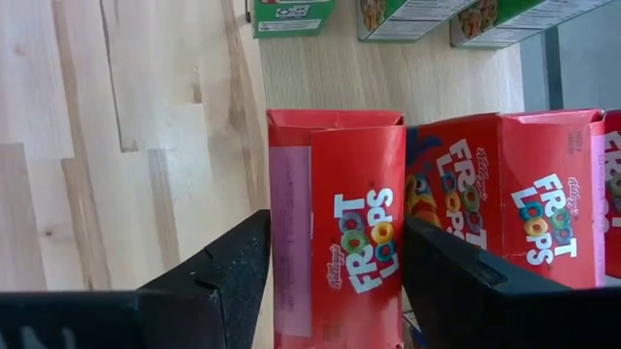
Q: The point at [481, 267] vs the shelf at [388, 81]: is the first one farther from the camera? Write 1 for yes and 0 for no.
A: 0
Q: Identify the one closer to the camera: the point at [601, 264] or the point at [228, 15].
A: The point at [601, 264]
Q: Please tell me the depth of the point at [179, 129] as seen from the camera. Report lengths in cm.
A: Approximately 33.7cm
